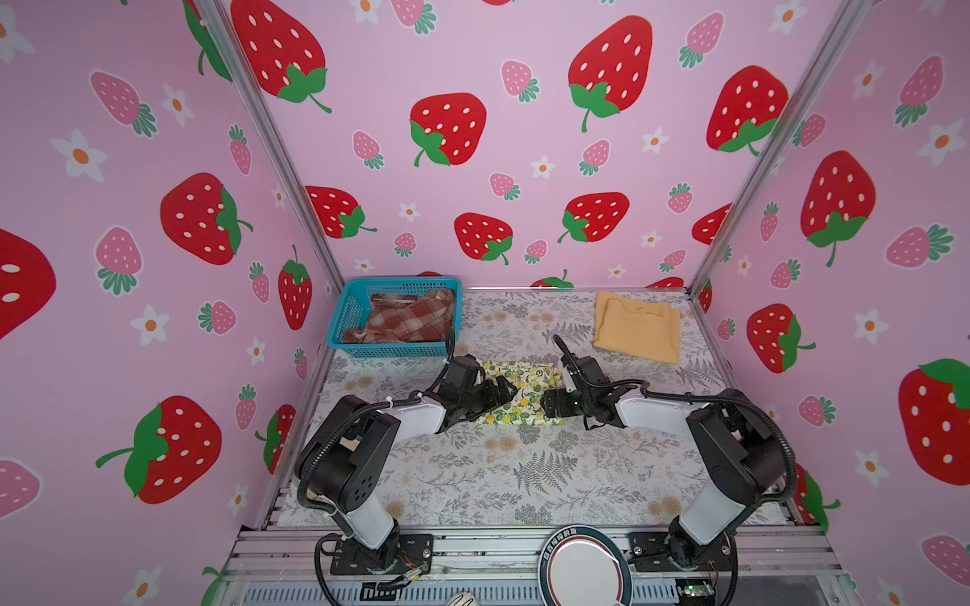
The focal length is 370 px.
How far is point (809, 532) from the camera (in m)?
0.802
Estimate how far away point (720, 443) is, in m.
0.479
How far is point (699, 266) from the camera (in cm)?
120.5
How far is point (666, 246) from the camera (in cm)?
115.0
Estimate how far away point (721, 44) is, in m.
0.753
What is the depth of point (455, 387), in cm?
75.2
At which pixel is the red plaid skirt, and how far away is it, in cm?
(424, 317), 110.7 cm
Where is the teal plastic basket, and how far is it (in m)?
(354, 302), 1.134 m
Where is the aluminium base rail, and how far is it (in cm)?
(785, 567), 74.0 cm
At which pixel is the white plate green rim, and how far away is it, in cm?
(580, 564), 74.0 cm
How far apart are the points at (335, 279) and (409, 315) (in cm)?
30.4
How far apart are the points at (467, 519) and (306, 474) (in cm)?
43.8
